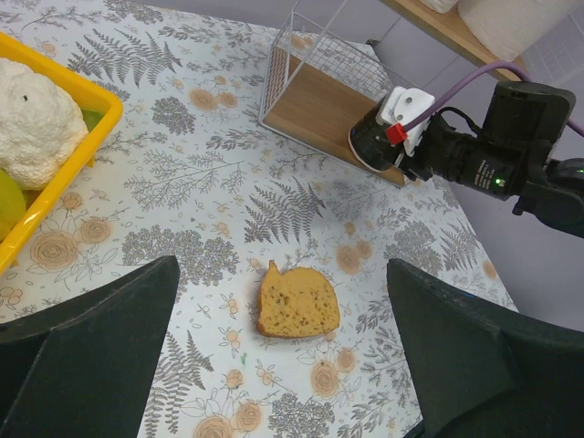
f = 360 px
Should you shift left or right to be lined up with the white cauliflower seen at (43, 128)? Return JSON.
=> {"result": "left"}
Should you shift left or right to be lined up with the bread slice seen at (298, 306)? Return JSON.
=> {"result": "right"}
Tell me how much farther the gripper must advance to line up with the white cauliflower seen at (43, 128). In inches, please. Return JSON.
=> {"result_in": 6.7}
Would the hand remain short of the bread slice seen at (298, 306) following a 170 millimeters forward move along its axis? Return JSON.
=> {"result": false}
